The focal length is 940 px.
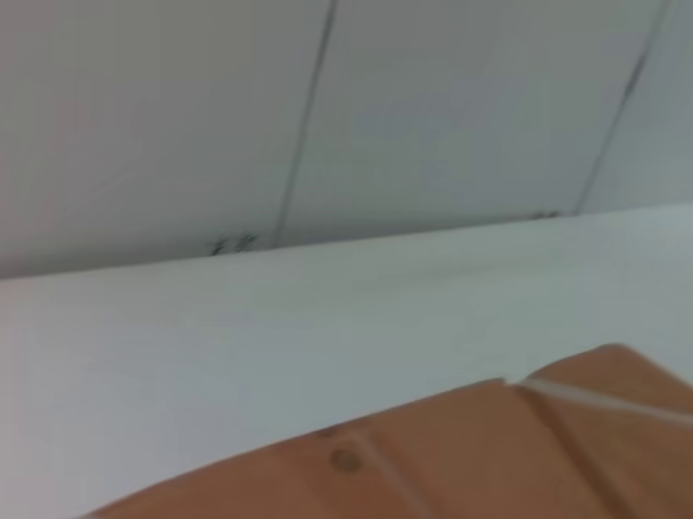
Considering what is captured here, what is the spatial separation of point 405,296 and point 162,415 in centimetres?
21.9

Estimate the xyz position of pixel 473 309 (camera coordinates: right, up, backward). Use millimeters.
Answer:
(84, -33, -624)

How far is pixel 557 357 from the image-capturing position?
589mm

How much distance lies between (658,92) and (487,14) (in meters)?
0.23

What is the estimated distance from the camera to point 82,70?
50.4 cm

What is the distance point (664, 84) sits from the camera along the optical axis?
81.9cm

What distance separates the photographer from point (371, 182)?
67.5 cm

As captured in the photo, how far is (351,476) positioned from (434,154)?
1.091 ft

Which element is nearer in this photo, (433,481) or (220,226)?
(433,481)

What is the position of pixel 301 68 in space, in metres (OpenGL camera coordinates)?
(-0.028, 0.118, -0.593)

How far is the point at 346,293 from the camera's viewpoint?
1.976 feet

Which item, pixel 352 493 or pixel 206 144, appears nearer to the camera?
pixel 352 493

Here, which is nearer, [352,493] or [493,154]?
[352,493]

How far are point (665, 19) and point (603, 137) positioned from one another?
0.335 feet

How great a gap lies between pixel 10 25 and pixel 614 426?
1.228 ft

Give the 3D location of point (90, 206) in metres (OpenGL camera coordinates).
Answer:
(-0.147, 0.030, -0.548)

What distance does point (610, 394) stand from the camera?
54.5cm

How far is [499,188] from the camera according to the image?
2.498 feet

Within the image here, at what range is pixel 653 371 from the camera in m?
0.58

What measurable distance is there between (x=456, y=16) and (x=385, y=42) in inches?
2.31

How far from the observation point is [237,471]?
0.41 meters
